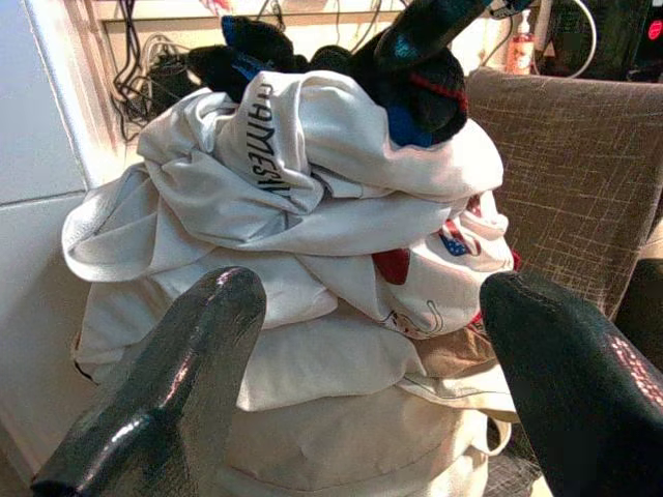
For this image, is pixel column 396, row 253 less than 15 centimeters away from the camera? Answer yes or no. No
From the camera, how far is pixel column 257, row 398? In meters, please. About 0.24 meters
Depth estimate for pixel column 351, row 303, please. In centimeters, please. About 24 centimeters
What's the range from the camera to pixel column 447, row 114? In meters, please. About 0.23 meters
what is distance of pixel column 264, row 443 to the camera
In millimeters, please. About 281 millimeters
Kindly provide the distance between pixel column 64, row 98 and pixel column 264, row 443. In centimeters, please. About 27 centimeters
